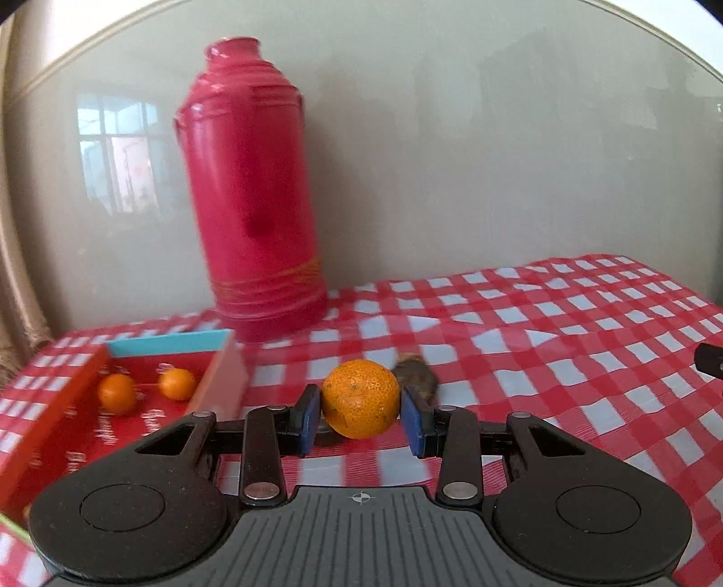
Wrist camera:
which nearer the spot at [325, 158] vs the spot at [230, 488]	The spot at [230, 488]
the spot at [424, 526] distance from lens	51 millimeters
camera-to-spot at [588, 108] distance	406 millimeters
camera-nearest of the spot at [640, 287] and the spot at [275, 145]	The spot at [275, 145]
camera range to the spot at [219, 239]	331 millimeters
